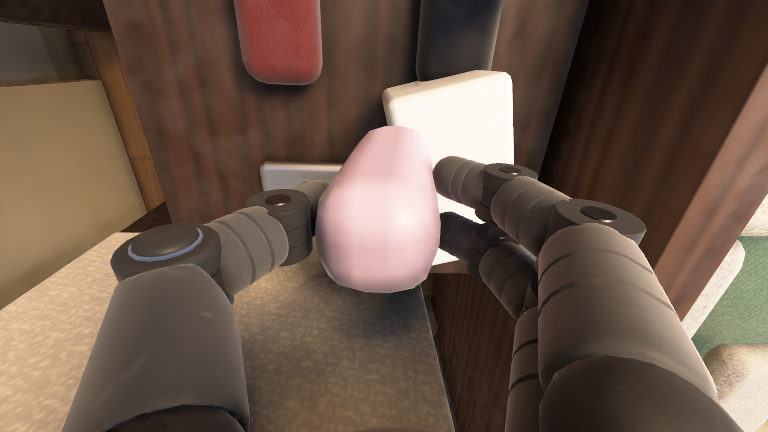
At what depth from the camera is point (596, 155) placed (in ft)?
1.260

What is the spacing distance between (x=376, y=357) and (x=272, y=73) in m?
0.327

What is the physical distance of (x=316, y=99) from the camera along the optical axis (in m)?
0.395

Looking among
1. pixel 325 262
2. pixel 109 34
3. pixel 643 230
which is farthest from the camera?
pixel 109 34

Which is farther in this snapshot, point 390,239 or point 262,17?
point 262,17

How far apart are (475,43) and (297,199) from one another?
307 mm

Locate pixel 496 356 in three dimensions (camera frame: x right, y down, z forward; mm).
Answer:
(247, 308, 662)

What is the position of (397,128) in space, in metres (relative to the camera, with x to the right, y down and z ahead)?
(0.008, -0.053, 0.184)

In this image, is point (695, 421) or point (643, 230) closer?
point (695, 421)

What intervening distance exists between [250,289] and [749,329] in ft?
4.531

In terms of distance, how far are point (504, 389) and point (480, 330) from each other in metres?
0.151

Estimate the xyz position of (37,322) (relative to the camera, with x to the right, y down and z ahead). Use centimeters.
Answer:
(-15.3, 4.7, 13.4)

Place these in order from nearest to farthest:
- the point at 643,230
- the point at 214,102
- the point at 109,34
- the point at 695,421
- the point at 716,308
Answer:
the point at 695,421 → the point at 643,230 → the point at 214,102 → the point at 716,308 → the point at 109,34

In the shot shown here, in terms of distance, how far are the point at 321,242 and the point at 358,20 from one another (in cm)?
34.5

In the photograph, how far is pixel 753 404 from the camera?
72.0 centimetres

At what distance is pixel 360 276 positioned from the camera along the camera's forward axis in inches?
4.28

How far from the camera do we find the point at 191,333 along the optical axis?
62 mm

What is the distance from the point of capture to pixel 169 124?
0.400m

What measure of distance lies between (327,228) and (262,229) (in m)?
0.023

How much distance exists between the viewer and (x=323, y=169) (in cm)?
41.7

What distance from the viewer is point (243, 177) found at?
0.438 meters

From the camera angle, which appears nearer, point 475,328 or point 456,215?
point 456,215

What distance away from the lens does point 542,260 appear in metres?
0.084
